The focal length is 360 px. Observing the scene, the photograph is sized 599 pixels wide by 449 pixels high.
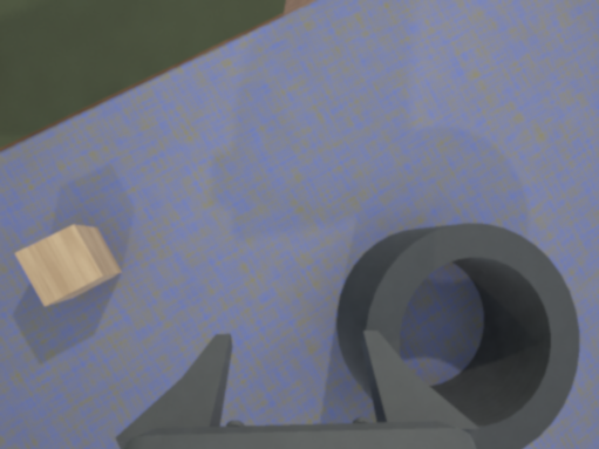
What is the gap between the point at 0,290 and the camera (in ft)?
0.58

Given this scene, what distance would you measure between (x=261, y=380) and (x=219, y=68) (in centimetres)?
17.3

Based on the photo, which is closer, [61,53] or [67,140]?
[67,140]

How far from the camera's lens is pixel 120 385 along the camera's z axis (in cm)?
18.4

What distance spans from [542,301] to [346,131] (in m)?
0.13

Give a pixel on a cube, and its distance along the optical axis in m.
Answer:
(68, 263), 0.160 m

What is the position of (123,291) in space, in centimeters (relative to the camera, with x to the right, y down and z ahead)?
(-9.1, 3.4, 18.7)

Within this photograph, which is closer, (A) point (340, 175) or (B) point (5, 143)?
(A) point (340, 175)

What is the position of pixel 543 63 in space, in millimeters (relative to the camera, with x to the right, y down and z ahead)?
(159, -105, 236)

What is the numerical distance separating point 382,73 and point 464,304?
147 millimetres

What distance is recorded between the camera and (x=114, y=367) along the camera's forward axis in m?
0.18

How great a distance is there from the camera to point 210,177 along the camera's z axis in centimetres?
19.8

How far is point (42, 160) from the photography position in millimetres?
185

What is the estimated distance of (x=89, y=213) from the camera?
187mm

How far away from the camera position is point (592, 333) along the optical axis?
0.23 metres

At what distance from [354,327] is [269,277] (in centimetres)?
5.5

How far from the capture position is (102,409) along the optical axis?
0.598ft

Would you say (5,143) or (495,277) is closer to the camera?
(495,277)
